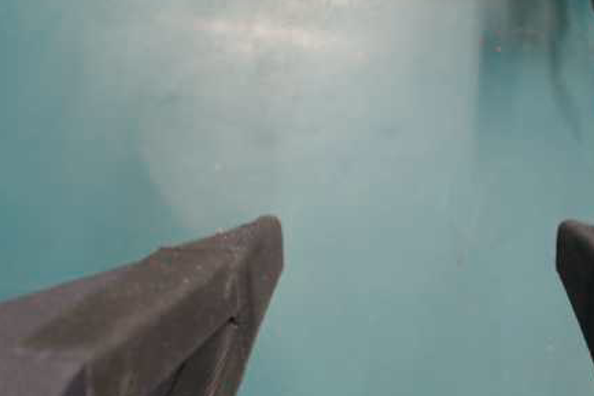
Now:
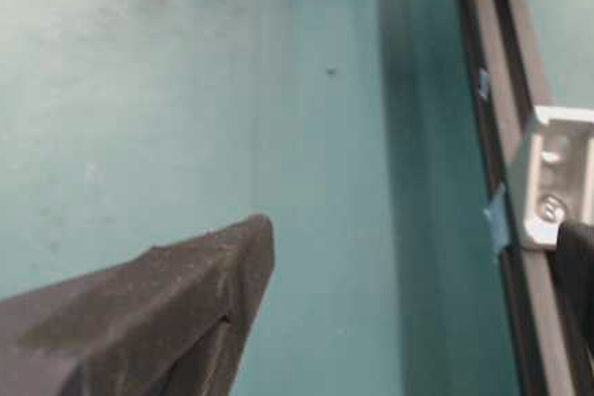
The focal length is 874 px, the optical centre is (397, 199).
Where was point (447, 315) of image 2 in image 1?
out of view
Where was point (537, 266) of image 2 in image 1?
out of view
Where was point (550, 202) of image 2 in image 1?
out of view
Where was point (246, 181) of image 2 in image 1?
out of view
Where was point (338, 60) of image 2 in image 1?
out of view
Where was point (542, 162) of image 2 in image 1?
out of view
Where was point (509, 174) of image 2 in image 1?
out of view
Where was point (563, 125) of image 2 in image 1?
out of view
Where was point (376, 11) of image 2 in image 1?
out of view
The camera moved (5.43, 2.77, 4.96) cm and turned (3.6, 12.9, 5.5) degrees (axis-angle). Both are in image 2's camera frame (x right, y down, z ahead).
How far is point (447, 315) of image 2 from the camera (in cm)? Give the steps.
Same point in image 1: out of view, so can't triangulate
Estimated depth: about 25.9 cm
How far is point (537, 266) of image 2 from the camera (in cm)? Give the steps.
Same point in image 1: out of view, so can't triangulate
Estimated depth: about 23.2 cm
